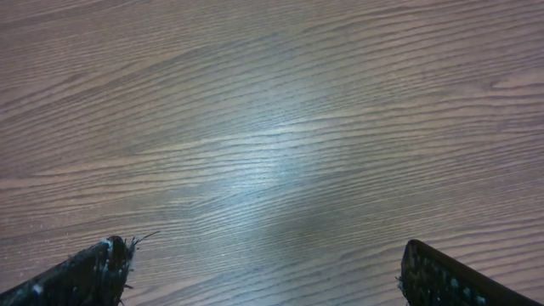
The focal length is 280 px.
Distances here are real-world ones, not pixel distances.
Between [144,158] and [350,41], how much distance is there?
0.300 m

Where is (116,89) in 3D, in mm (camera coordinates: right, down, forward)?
(-200, -81, 357)

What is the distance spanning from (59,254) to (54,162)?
0.114 meters

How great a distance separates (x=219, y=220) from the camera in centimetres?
33.2

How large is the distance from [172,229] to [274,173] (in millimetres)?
141

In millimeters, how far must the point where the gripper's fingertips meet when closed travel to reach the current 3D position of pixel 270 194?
239

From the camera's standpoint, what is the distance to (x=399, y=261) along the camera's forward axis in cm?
31.8

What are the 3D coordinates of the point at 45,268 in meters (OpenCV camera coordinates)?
(-0.276, 0.143, 0.336)

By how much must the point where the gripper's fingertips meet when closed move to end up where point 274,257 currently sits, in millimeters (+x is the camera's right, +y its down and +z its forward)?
(6, 90, 230)

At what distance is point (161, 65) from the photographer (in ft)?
1.173

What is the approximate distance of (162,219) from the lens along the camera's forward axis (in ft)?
1.100

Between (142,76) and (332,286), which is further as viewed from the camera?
(142,76)

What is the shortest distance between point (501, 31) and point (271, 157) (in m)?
0.329

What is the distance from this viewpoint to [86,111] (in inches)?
13.97

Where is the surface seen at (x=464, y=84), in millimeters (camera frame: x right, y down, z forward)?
(240, -83, 337)

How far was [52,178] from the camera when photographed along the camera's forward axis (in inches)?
13.66

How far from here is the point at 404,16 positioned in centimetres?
35.1

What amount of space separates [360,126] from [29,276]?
0.446 m

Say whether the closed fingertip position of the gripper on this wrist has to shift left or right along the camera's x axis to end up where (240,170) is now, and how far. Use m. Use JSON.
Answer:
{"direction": "left", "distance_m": 0.035}

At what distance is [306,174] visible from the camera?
33.4cm

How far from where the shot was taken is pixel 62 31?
369 millimetres

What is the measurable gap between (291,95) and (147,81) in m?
0.188

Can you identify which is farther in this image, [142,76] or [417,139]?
[142,76]

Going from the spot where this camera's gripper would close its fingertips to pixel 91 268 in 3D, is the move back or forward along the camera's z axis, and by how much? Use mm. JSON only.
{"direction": "back", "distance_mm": 22}

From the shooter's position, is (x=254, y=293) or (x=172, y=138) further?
(x=172, y=138)
